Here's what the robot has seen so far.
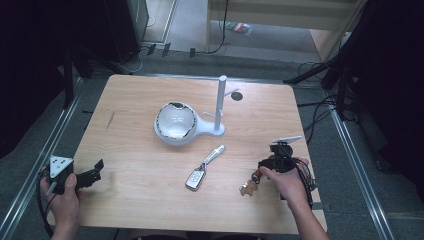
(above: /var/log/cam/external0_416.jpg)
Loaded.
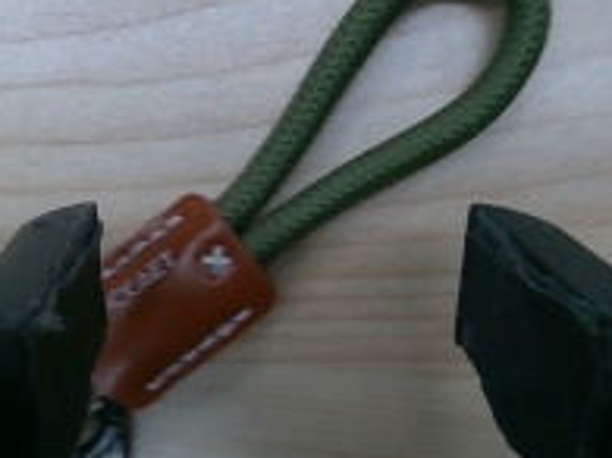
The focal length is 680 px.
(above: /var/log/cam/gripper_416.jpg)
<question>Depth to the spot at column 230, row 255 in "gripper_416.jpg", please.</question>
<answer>~111 mm</answer>
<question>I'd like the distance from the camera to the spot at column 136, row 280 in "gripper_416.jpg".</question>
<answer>~112 mm</answer>
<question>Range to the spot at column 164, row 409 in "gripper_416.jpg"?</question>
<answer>~124 mm</answer>
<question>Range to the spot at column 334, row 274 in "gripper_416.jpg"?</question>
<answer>~124 mm</answer>
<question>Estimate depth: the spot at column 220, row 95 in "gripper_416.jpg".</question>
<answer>~122 mm</answer>
